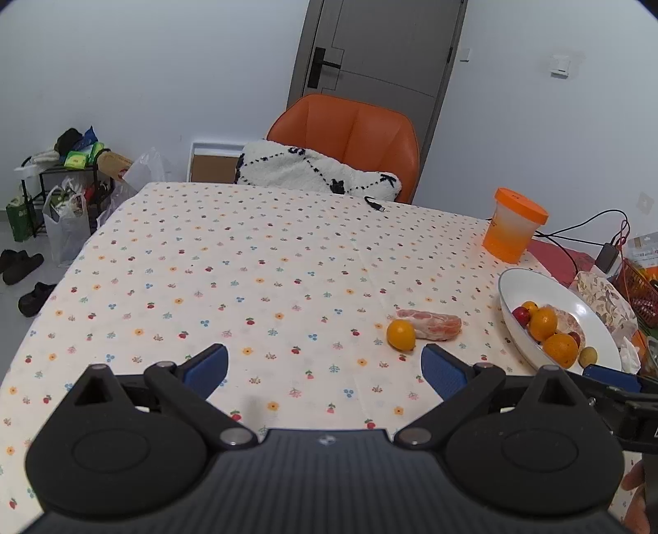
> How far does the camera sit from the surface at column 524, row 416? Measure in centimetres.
5.8 cm, roughly.
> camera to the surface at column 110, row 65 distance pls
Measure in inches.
Roughly 41.2 in.
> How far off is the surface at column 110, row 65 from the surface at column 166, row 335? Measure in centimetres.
Somewhere around 179.0 cm.
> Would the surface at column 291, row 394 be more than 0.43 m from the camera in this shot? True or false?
false
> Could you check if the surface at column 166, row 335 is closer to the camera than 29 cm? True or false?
true
